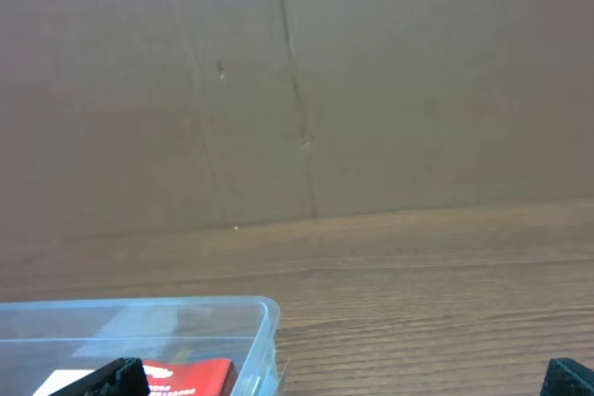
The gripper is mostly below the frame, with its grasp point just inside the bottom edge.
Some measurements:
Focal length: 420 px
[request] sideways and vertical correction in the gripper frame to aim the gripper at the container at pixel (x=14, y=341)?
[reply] Left: 26.5 cm, down: 15.2 cm
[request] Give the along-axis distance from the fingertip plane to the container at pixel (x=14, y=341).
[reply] 19.5 cm
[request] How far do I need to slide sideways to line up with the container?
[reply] Left: 26.5 cm
